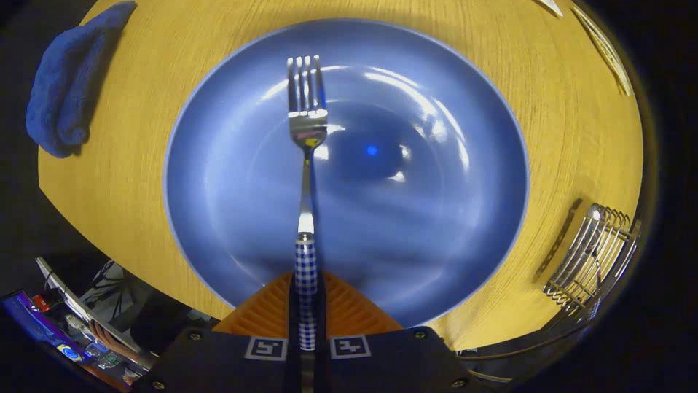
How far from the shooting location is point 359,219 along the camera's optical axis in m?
0.140

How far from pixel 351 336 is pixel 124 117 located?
0.235m

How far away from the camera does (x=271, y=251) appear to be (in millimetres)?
142

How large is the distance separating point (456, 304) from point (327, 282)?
84mm

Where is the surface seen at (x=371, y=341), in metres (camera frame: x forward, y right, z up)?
(0.068, 0.010, -0.057)

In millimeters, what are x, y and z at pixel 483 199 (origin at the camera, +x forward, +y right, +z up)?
(130, 83, -3)

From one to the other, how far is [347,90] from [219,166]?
0.091m

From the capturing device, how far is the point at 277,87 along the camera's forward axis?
0.381 feet

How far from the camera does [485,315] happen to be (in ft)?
0.572

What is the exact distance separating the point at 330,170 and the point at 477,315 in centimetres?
20.3

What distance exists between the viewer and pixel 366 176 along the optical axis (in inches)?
5.25

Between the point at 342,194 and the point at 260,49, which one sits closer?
the point at 260,49

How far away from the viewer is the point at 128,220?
14.7 centimetres

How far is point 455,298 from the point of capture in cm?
12.8

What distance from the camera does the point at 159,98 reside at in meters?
0.121

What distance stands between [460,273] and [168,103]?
240 millimetres

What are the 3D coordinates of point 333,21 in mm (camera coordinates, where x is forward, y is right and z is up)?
(89, -3, 99)

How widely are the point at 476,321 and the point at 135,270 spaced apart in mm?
349

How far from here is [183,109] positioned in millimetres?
96

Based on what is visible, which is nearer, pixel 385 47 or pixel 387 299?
pixel 385 47
